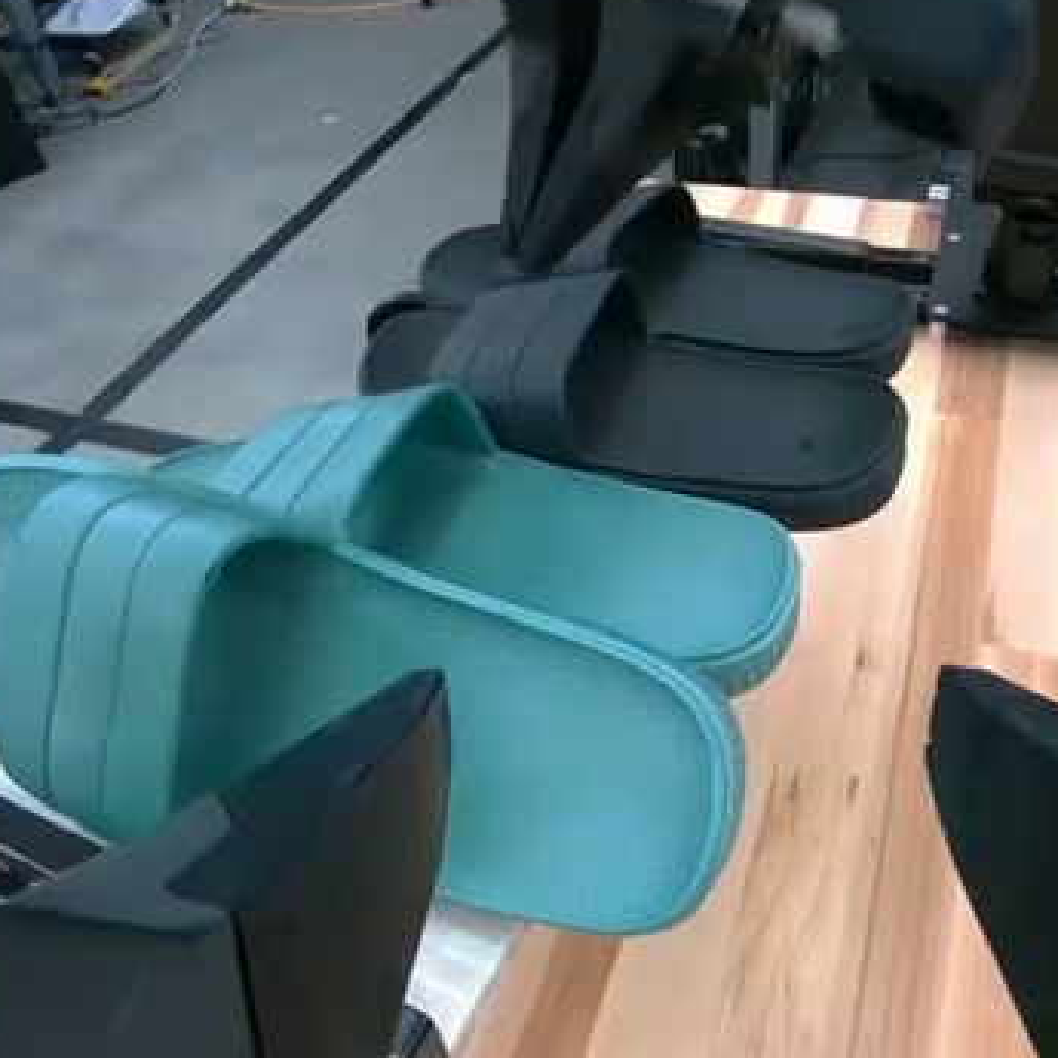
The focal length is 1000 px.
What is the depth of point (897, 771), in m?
0.476
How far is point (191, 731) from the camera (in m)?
0.277
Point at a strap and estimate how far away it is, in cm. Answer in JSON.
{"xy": [302, 467], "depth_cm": 33.8}
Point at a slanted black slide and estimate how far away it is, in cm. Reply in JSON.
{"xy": [765, 437], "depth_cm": 39.0}
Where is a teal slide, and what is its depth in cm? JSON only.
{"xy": [709, 575], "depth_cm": 33.7}
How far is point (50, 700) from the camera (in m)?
0.269
